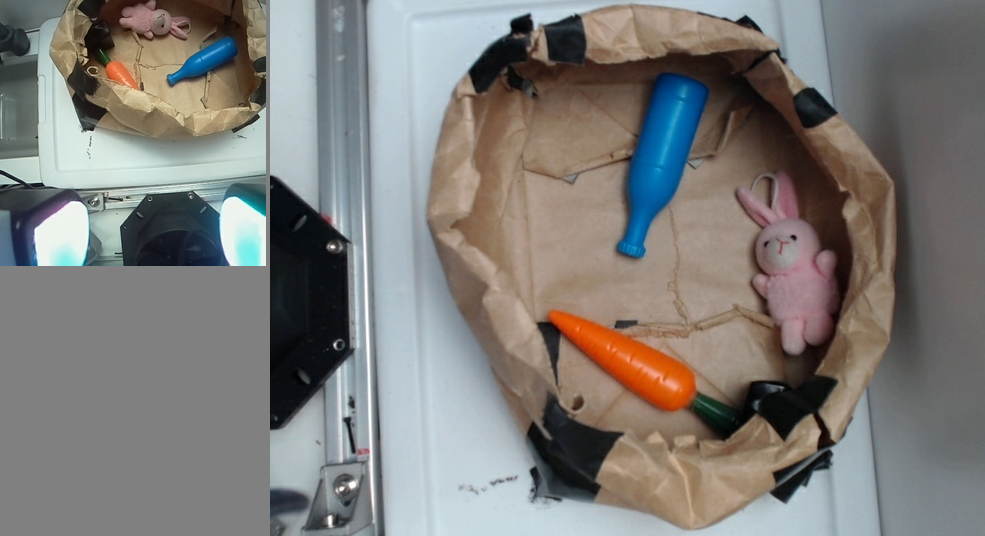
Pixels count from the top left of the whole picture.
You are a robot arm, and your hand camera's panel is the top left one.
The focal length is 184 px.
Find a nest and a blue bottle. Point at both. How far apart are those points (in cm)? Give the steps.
Nest: pixel (162, 113), depth ≈ 17.0 cm
Blue bottle: pixel (204, 60), depth ≈ 26.2 cm
Gap across the image ≈ 11.2 cm
Depth gap = 26.2 - 17.0 = 9.2 cm
Straight-line distance = sqrt(gap across the image^2 + depth gap^2) = sqrt(11.2^2 + 9.2^2) = 14.5 cm
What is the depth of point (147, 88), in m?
0.289
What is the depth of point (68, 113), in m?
0.291
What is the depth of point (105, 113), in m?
0.214
